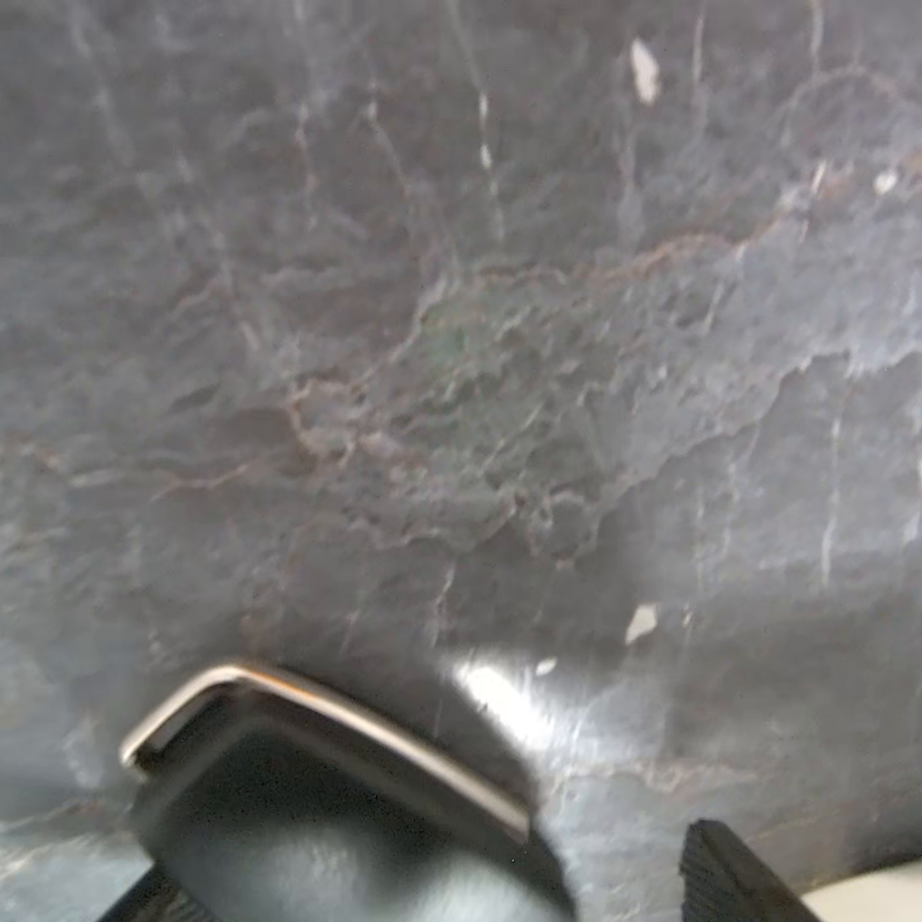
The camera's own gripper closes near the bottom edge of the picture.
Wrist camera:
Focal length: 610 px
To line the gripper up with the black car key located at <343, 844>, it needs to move 15 mm to the left.
